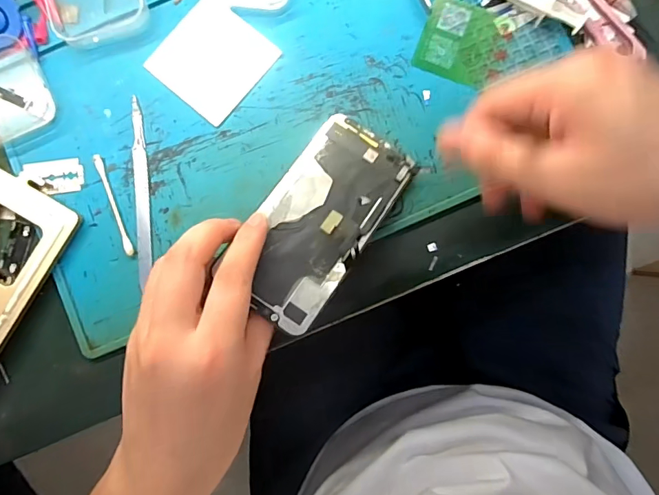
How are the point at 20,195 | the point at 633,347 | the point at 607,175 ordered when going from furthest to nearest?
the point at 633,347, the point at 20,195, the point at 607,175

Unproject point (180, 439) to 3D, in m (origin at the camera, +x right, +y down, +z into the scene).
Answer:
(-0.074, 0.093, 0.219)

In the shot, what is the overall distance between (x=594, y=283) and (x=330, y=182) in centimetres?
43.7

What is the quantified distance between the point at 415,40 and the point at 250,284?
19.8cm

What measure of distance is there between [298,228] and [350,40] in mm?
137

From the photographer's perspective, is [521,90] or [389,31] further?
[389,31]

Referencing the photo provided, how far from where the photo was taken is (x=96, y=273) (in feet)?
0.971

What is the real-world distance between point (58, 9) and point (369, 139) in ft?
0.760

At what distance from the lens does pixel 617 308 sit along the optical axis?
1.849 feet

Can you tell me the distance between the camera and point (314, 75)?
0.298 metres

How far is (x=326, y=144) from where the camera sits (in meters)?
0.287

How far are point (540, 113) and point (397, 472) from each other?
282mm

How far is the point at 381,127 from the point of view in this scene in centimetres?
29.8

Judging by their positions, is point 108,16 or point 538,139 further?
point 108,16

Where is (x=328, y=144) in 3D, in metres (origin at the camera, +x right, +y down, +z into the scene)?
(-0.001, -0.068, 0.287)

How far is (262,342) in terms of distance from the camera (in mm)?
255

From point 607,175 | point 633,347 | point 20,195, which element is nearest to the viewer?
point 607,175

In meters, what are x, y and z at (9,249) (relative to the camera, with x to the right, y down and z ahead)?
(-0.220, 0.001, 0.296)

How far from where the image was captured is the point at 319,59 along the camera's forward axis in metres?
0.298

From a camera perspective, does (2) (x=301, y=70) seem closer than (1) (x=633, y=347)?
Yes

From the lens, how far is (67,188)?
0.295m

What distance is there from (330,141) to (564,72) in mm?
137

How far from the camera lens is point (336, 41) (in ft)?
0.978
